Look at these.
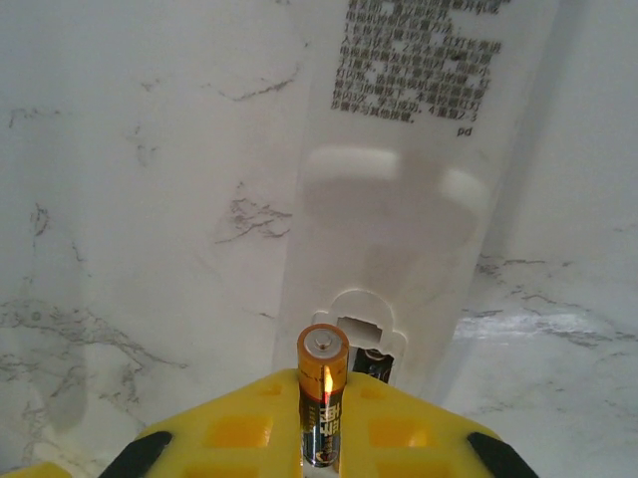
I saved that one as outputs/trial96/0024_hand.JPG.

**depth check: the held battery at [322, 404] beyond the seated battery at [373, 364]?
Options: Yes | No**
No

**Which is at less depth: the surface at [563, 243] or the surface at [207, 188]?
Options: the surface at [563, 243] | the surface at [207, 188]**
the surface at [563, 243]

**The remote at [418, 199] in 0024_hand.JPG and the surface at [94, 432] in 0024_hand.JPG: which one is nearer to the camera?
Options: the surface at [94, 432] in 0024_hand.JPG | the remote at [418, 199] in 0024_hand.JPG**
the remote at [418, 199] in 0024_hand.JPG

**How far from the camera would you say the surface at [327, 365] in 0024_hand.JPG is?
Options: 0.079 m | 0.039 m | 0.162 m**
0.079 m

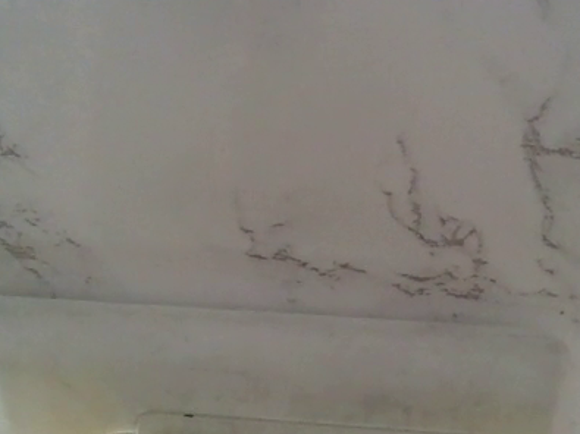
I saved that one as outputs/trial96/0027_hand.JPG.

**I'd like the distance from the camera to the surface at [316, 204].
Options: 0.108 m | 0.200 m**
0.108 m

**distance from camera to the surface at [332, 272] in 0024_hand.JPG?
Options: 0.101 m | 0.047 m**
0.101 m

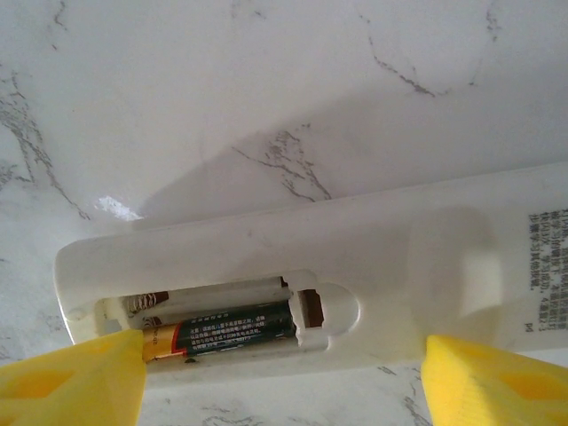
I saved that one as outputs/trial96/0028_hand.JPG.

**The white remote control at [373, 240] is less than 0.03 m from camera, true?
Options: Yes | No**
No

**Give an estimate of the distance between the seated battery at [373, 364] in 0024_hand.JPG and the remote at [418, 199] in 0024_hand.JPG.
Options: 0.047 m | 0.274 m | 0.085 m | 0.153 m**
0.047 m

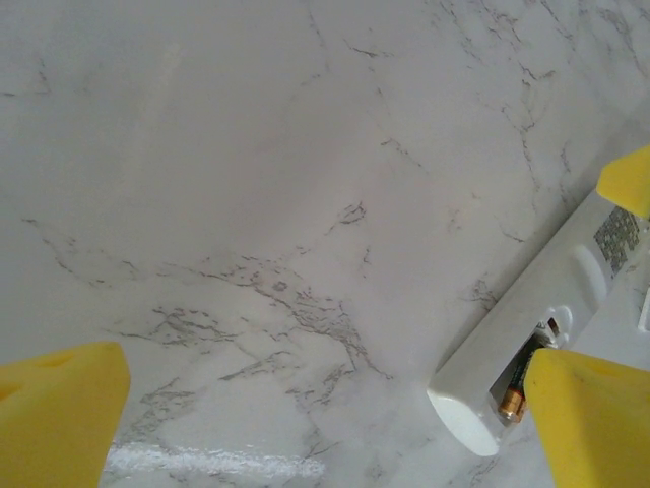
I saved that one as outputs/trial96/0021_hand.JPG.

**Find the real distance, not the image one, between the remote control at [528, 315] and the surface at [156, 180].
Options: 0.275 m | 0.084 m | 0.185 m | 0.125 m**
0.185 m

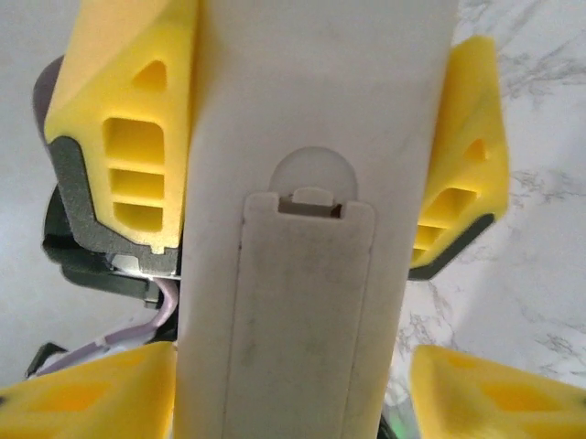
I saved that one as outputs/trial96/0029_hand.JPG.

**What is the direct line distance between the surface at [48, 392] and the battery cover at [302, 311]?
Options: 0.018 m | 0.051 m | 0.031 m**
0.051 m

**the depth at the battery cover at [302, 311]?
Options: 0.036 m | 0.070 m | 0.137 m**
0.070 m

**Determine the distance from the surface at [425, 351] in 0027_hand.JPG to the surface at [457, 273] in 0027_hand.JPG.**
0.019 m

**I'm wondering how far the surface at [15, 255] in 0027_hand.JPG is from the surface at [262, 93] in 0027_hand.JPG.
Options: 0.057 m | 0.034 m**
0.057 m

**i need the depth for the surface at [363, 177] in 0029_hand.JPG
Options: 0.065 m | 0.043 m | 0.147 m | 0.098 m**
0.065 m

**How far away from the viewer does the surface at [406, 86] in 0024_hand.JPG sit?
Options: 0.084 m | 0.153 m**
0.084 m

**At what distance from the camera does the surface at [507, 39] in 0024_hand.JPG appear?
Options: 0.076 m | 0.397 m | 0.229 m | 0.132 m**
0.076 m

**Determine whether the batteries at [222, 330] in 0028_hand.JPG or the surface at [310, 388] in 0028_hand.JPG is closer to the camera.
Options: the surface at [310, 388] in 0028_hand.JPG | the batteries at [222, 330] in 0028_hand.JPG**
the batteries at [222, 330] in 0028_hand.JPG

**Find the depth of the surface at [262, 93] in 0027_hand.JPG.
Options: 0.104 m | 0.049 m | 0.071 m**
0.104 m

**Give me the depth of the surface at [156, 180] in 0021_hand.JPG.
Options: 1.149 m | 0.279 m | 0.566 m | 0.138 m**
0.138 m

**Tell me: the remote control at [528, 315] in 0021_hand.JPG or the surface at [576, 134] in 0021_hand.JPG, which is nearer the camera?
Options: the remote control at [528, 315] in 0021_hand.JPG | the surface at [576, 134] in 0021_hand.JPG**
the remote control at [528, 315] in 0021_hand.JPG

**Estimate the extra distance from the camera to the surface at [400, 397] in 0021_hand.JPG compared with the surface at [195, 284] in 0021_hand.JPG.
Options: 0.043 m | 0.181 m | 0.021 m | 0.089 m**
0.043 m

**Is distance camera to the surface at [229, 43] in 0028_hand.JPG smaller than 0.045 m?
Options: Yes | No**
No

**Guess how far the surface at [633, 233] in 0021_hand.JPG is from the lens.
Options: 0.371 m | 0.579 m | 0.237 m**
0.237 m

